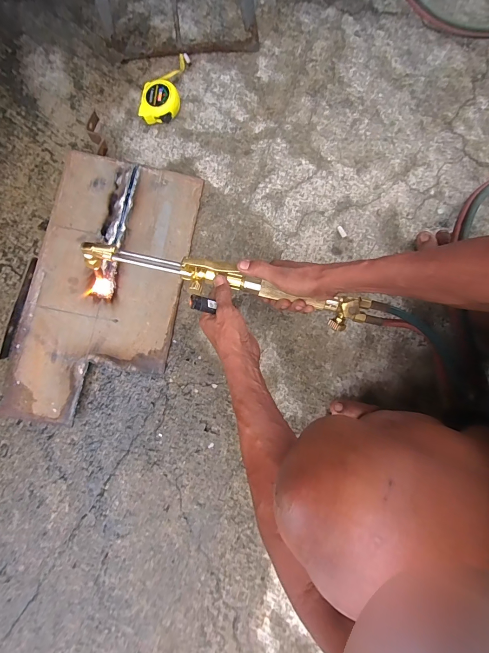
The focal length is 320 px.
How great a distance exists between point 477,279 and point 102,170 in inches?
23.78

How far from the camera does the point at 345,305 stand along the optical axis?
0.462 metres

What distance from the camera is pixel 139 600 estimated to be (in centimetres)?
55.4

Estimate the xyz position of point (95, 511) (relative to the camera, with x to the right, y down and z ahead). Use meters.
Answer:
(-0.251, 0.302, 0.561)

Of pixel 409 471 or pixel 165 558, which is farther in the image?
pixel 165 558

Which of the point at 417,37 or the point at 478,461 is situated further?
the point at 417,37

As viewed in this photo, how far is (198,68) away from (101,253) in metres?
0.460

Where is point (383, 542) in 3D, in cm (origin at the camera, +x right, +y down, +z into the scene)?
(7.2, 11.1, 18.3)

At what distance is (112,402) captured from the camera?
0.578 meters

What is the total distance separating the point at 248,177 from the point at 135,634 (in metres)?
0.790

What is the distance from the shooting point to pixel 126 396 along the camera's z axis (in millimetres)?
579

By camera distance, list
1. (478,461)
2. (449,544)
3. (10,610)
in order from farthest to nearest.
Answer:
1. (10,610)
2. (478,461)
3. (449,544)

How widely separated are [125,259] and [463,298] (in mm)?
444

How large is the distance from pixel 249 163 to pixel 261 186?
0.053 metres

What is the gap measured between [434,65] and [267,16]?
0.355 m

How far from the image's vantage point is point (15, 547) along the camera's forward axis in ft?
1.819

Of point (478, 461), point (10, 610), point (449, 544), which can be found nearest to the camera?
point (449, 544)

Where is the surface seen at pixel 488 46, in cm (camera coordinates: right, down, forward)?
(47.7, -55.1, 59.9)

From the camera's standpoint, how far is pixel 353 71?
24.03 inches

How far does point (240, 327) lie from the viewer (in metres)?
0.440

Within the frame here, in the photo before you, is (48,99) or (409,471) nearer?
(409,471)

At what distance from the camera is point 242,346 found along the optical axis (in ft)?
1.426

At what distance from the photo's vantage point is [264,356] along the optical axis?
22.96 inches
